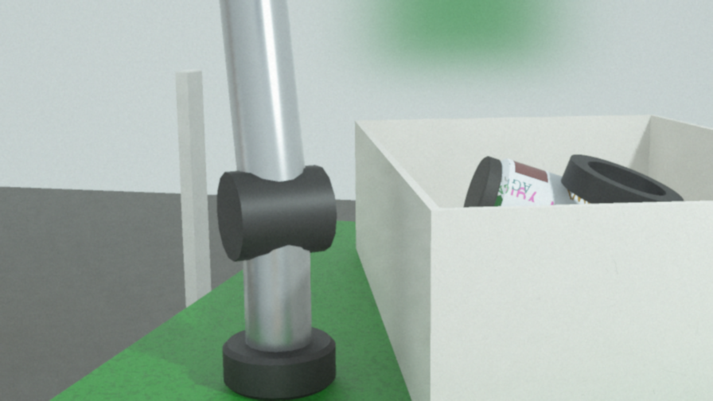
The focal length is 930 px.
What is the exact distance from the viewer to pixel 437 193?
122.0 cm

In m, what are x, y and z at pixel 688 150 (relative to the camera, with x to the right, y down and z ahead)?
(0.400, -0.060, 1.116)

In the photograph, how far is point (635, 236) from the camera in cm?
62.8

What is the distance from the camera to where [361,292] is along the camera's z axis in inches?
40.45

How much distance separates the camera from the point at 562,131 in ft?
4.001

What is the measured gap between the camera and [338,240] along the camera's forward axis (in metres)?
1.276

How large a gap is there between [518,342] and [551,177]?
0.918 feet

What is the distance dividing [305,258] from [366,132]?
0.349 m

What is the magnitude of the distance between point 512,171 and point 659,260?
0.824 feet

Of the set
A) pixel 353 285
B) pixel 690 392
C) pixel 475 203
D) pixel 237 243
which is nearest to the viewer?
pixel 690 392

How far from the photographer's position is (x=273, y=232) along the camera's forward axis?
2.340ft

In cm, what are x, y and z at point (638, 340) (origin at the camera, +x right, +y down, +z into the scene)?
(19.6, 9.7, 64.3)

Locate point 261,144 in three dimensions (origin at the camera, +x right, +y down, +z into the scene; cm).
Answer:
(-7.4, -4.4, 72.2)

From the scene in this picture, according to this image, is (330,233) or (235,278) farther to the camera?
(235,278)

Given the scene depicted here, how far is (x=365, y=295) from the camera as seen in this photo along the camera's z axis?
3.330 ft

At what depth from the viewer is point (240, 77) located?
728 millimetres

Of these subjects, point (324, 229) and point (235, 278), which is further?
point (235, 278)

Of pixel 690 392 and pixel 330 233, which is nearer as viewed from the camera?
pixel 690 392

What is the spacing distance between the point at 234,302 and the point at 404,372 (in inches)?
11.18

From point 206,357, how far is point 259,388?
118 millimetres

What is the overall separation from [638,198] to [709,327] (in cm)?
18.6

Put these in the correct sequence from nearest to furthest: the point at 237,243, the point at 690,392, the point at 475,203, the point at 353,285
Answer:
the point at 690,392 < the point at 237,243 < the point at 475,203 < the point at 353,285

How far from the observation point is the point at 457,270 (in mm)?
622
